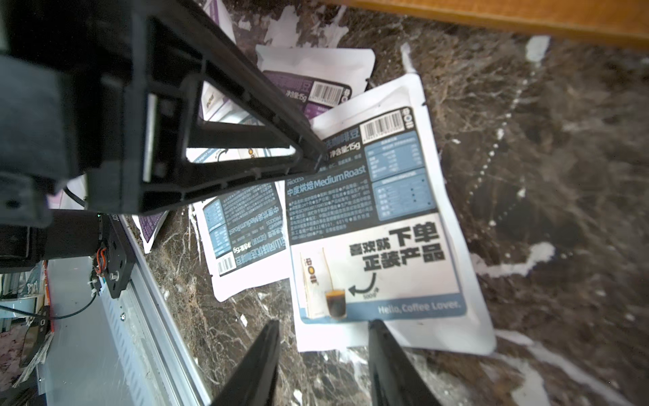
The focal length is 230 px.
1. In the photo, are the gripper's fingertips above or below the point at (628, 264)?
In the photo, the gripper's fingertips are below the point at (628, 264).
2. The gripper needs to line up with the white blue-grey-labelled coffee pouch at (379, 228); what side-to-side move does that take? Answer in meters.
0.03 meters right, more or less.
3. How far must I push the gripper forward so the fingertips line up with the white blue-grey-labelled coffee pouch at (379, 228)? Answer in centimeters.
Around 4 centimeters forward.
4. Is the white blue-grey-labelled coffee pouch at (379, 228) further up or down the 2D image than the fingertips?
In the 2D image, the white blue-grey-labelled coffee pouch at (379, 228) appears further up.
